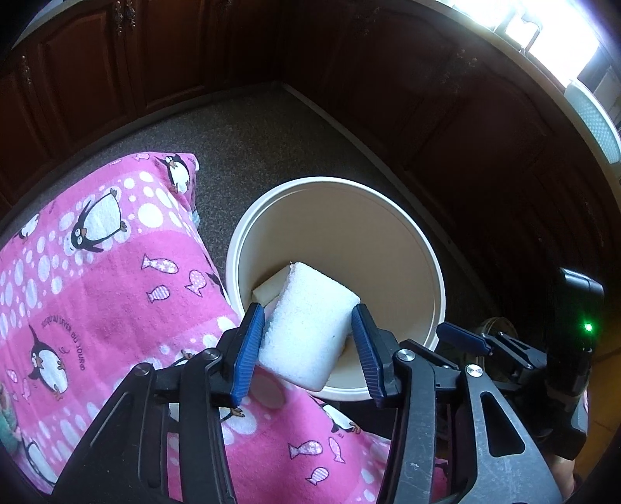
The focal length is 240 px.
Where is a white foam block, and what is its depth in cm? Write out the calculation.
Position in the image: (309, 324)
Endpoints: (272, 312), (344, 343)
Apparent span = √((344 − 272)² + (343 − 312)²) = 78 px
Real span ≈ 3.8 cm
Distance from the camera = focal length × real span ÷ apparent span = 240 × 3.8 ÷ 78 = 11.7 cm
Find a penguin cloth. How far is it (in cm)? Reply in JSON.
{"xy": [111, 282], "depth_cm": 11.2}
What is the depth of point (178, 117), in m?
0.902
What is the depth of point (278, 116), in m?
1.042
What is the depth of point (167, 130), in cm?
85.7
